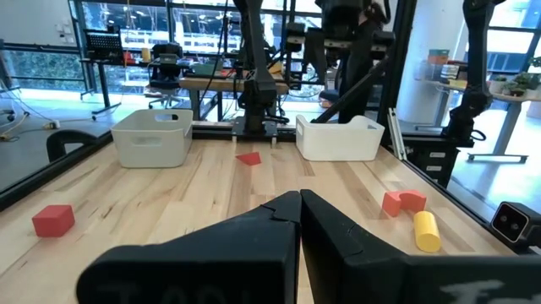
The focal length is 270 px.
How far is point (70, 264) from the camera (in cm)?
31.2
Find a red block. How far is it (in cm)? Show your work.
Location: (53, 220)
Endpoints: (53, 205), (53, 236)
Span in pixels = 236 − 205 = 31 px
True span ≈ 4.1 cm
Distance = focal length × true span / span in pixels = 270 × 4.1 / 31 = 35.7 cm
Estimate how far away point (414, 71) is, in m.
3.70
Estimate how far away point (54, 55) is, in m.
4.11
